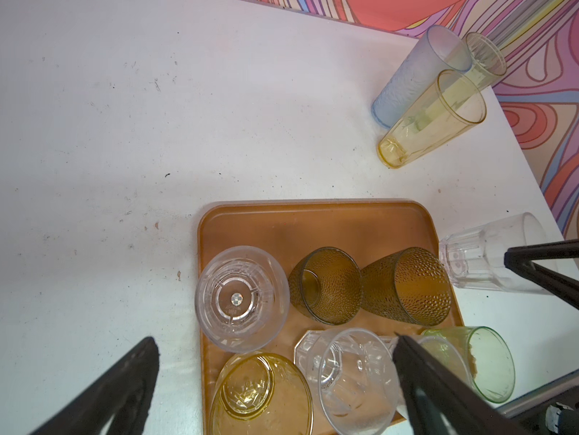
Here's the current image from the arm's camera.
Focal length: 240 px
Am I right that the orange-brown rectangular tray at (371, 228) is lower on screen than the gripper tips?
No.
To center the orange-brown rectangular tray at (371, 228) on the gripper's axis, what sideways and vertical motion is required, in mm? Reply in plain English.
Move the gripper 155 millimetres to the right and 106 millimetres down.
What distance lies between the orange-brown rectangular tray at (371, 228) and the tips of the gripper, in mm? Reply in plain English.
I estimate 330 millimetres.
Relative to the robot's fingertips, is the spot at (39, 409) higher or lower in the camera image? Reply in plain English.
In the camera image, the spot at (39, 409) appears lower than the robot's fingertips.
